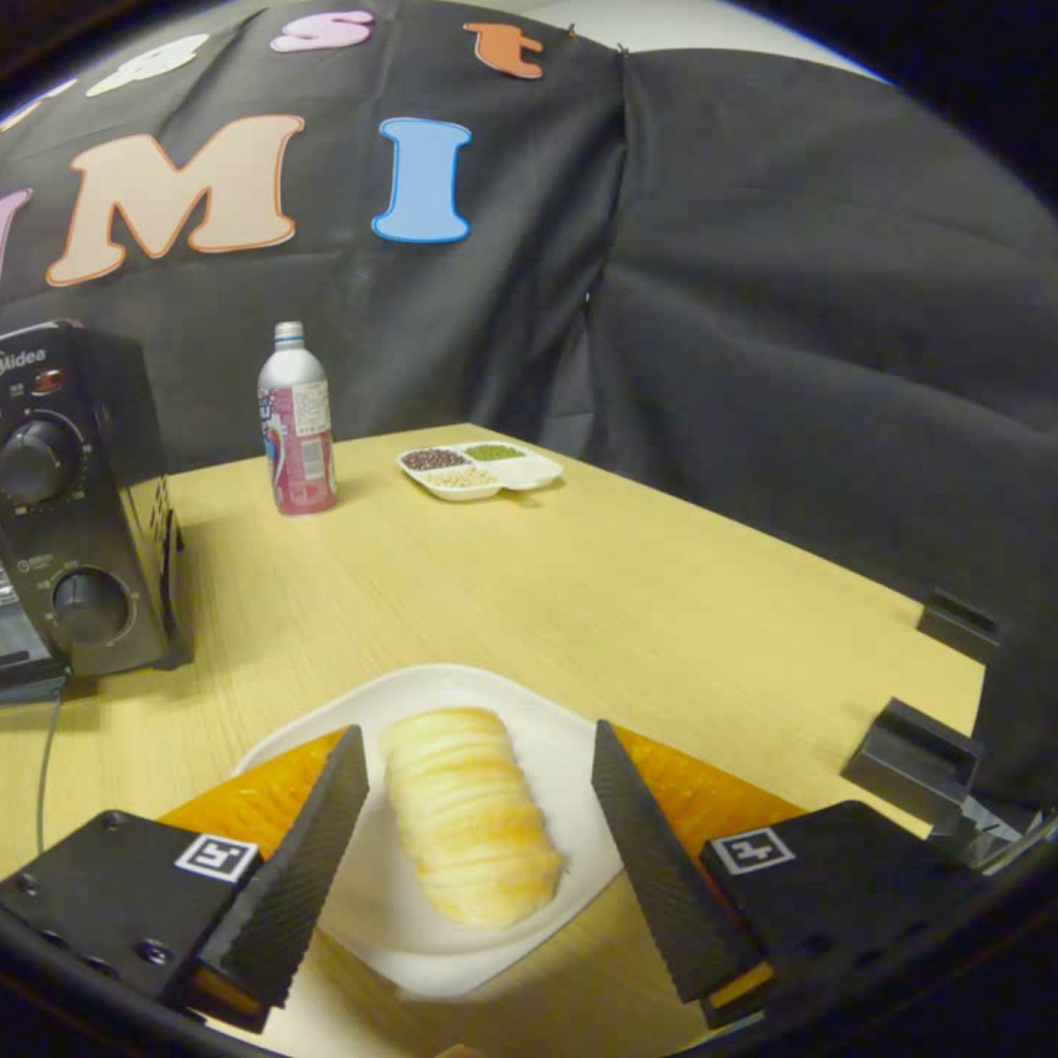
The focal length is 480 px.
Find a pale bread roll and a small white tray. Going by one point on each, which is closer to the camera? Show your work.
Pale bread roll: at (472, 835), depth ≈ 13.0 cm
Small white tray: at (525, 472), depth ≈ 50.2 cm
Depths: 13.0 < 50.2
Answer: pale bread roll
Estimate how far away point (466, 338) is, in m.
0.722
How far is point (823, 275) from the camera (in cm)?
46.2
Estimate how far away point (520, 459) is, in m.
0.544
